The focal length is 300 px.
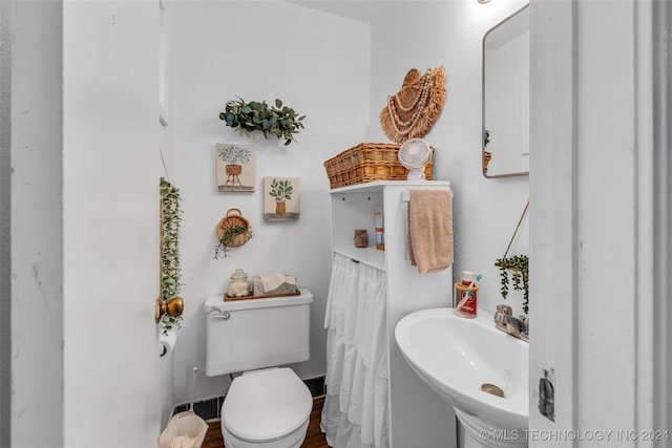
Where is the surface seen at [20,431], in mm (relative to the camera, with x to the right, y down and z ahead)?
(-240, 158, 229)

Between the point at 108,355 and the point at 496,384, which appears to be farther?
the point at 496,384

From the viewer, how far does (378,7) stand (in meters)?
1.88

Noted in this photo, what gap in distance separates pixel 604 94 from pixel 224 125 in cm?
177

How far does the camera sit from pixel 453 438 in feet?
4.06

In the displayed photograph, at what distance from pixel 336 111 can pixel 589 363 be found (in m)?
1.90

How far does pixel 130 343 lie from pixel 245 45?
6.01 ft

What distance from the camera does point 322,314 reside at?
1.96 m

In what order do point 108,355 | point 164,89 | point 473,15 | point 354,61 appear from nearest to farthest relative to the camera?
point 108,355 < point 473,15 < point 164,89 < point 354,61

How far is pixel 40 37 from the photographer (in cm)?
24

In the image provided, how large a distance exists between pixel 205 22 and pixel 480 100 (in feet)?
5.10

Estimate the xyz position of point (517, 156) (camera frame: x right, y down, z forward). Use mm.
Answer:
(612, -227, 1018)

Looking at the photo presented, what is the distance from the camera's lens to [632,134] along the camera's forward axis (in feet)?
0.98

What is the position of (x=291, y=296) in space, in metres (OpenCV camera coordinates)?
(-0.26, 0.42, 1.73)

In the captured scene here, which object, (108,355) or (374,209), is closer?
(108,355)

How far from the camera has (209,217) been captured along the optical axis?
1.73 meters

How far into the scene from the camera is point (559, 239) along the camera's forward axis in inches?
14.0

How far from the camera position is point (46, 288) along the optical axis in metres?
0.24

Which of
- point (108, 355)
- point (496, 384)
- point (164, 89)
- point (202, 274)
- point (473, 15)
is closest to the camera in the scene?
point (108, 355)

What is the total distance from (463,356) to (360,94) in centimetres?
168

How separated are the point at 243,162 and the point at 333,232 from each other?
675mm

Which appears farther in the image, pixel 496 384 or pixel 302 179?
pixel 302 179

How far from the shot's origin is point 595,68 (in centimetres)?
32
